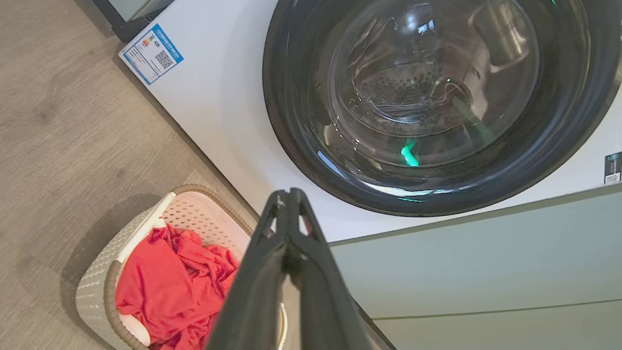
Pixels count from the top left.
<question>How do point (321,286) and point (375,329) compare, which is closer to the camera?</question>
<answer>Point (321,286).</answer>
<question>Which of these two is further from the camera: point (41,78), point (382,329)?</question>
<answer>Point (382,329).</answer>
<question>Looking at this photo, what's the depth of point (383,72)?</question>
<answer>458 millimetres.</answer>
